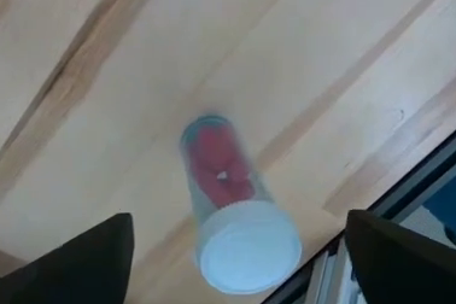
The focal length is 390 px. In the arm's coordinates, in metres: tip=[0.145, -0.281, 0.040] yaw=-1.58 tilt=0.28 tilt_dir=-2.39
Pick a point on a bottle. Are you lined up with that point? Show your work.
Bottle: pixel (227, 208)
Where the gripper would land: (237, 228)
Offset right in the picture ≈ -0.004 m
Offset up in the picture ≈ 0.011 m
Picture right, in the arm's axes = (cos(yaw), sin(yaw)) = (cos(-1.58), sin(-1.58)) = (-0.009, -1.000)
Picture up, in the arm's axes = (-sin(yaw), cos(yaw)) = (1.000, -0.009)
Move = offset right × picture right + offset up × picture up = -0.004 × (-0.009, -1.000) + 0.011 × (1.000, -0.009) = (0.011, 0.004) m
Goal = tip + move = (0.145, -0.281) + (0.011, 0.004) = (0.156, -0.277) m
Length of the move = √(0.011² + 0.004²) = 0.012 m
Lined up (within 0.02 m)? 0.012 < 0.02, so yes
